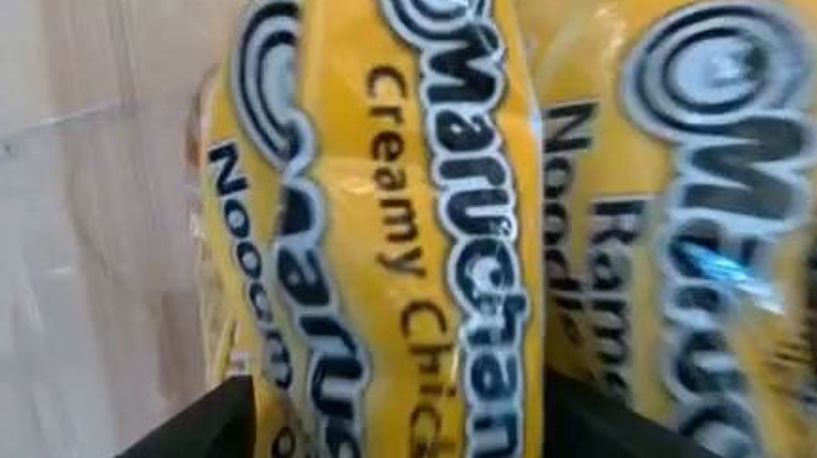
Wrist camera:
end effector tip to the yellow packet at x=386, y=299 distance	4cm
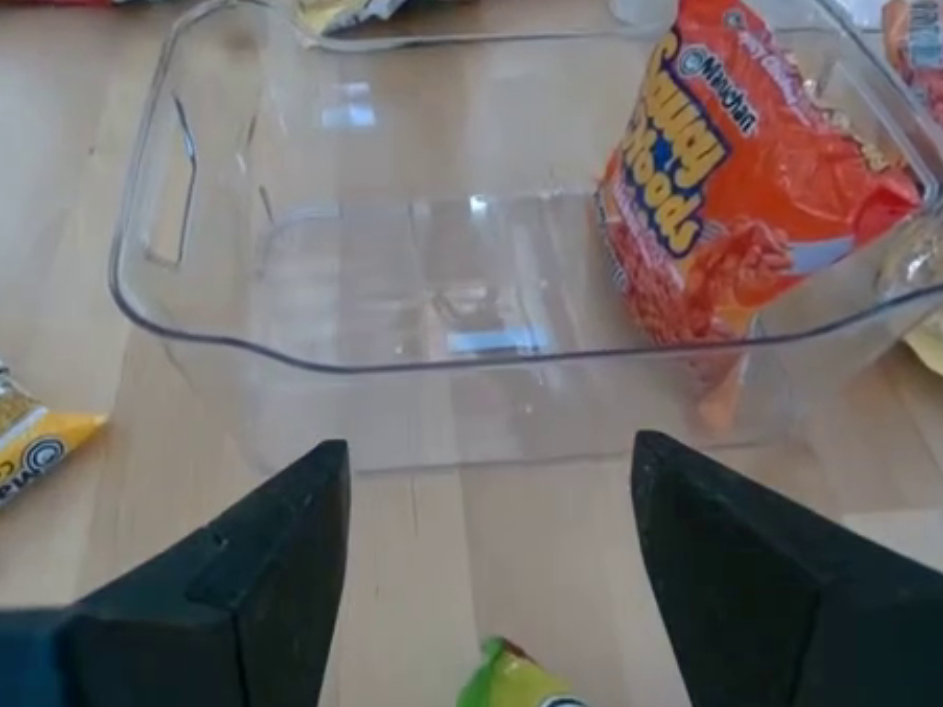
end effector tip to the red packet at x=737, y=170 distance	18cm
